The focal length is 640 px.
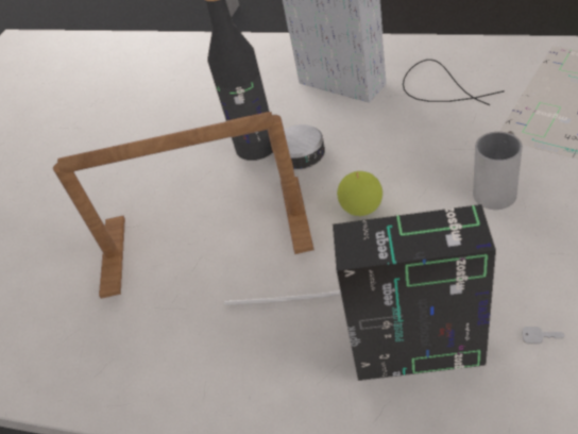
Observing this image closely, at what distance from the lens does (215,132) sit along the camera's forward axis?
34.03 inches

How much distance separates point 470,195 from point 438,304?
34.2 cm

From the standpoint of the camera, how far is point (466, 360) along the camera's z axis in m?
0.758

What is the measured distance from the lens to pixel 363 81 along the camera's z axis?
114.6 centimetres

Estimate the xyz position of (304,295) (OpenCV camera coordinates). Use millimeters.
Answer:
(21, 109, 888)

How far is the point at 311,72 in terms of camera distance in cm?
121.3

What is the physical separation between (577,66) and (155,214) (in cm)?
79.9

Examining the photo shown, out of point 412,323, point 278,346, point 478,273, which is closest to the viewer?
point 478,273

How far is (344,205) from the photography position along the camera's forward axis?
954 mm

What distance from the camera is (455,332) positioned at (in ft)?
2.347

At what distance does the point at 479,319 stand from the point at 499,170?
27.2 centimetres

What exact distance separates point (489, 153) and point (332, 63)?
0.363 meters

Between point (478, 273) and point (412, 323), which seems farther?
point (412, 323)

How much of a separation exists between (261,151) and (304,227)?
0.654ft

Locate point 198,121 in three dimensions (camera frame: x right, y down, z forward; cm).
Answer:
(-17.1, -17.9, 122.6)

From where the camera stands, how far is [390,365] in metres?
0.762

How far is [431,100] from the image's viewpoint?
114.5cm

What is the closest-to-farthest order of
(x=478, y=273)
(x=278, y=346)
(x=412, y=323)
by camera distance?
(x=478, y=273) → (x=412, y=323) → (x=278, y=346)

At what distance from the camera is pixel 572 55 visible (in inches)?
46.06

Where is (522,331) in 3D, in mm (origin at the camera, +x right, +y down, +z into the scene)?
(296, 145, 791)

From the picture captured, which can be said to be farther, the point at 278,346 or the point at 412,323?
the point at 278,346

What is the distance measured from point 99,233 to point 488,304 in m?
0.572
